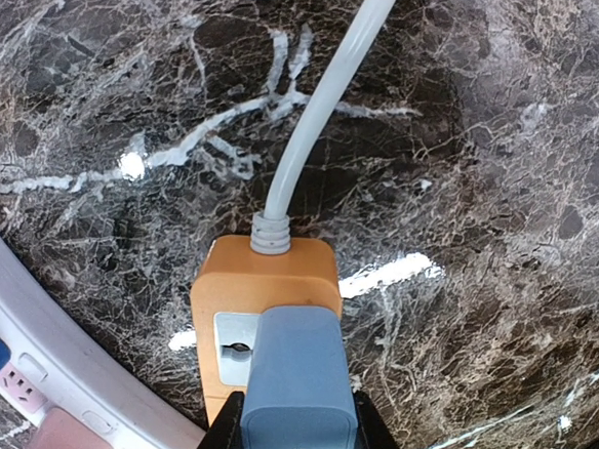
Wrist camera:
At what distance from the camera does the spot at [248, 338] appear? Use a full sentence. The camera sees the spot at [248, 338] at a depth of 0.112 metres.
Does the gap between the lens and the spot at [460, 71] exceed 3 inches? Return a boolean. true
